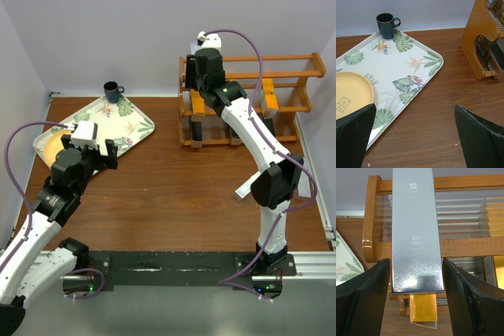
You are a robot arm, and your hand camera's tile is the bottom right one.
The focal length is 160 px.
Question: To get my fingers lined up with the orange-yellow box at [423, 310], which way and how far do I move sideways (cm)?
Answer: right 1.0

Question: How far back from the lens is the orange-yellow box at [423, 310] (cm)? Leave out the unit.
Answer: 22.5

